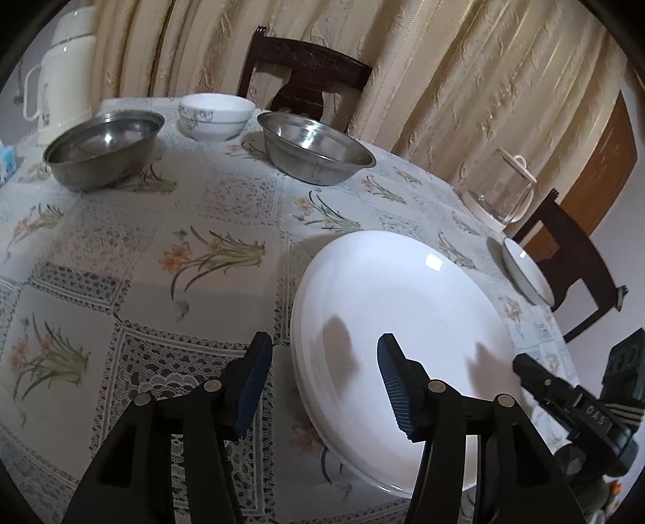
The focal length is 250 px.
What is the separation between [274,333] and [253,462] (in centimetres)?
8.1

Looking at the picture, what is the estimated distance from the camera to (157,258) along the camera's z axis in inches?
5.91

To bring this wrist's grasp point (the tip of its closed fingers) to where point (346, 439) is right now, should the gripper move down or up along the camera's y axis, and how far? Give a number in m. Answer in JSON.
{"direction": "down", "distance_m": 0.037}

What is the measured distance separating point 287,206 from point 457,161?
2.653 feet

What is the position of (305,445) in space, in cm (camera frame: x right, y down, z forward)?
(-0.9, 9.4, 11.2)

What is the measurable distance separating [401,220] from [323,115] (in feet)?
1.910

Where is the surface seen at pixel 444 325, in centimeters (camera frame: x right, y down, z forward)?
(10.8, 4.6, 19.9)

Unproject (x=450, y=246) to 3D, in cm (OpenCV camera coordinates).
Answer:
(19.2, -4.0, 33.8)

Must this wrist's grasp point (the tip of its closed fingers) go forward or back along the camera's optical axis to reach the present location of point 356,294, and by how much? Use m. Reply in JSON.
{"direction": "forward", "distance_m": 0.045}

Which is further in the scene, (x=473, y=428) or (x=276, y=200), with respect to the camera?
(x=276, y=200)

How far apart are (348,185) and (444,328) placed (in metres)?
0.229

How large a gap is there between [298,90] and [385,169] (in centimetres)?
41.9

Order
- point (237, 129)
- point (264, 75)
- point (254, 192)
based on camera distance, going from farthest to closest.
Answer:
point (264, 75) > point (237, 129) > point (254, 192)

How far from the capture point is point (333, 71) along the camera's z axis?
0.551 metres

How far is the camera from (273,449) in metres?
0.104

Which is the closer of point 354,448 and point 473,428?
point 473,428

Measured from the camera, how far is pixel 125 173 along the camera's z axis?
0.166m

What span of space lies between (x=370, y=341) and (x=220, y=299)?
104mm

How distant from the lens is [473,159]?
697 mm

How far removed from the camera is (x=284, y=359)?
14.2 cm

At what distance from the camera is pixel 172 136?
0.268 meters

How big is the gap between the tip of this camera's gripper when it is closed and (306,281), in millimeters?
33

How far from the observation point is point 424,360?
0.172m

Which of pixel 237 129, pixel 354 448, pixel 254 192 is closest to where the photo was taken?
pixel 354 448

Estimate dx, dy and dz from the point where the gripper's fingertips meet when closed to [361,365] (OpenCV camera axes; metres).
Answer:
(0.025, 0.024, 0.019)

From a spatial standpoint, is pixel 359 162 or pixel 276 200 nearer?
pixel 276 200

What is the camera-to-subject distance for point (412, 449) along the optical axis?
11.7 cm
